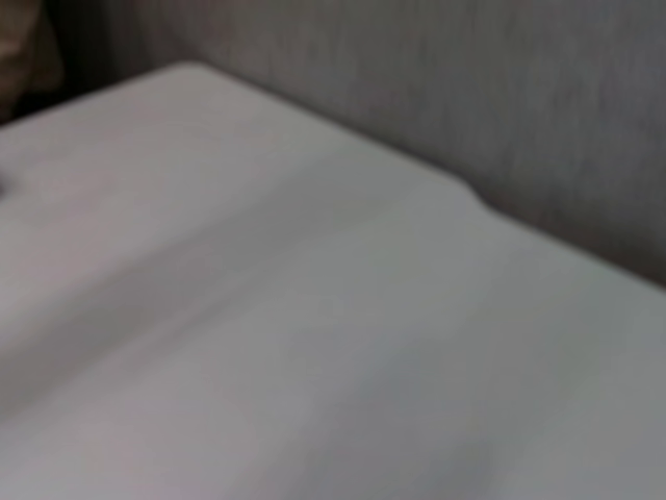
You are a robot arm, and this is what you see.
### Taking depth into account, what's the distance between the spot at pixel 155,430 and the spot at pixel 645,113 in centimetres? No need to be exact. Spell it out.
forty-one centimetres

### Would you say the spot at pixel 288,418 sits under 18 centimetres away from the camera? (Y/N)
N

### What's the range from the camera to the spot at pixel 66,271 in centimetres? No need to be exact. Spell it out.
forty-nine centimetres

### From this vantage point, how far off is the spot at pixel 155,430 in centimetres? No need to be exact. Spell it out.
thirty-eight centimetres

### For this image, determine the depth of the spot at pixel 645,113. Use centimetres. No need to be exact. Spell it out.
forty-eight centimetres

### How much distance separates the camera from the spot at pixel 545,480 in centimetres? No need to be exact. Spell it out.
thirty-six centimetres

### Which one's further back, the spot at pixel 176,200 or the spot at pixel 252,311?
the spot at pixel 176,200

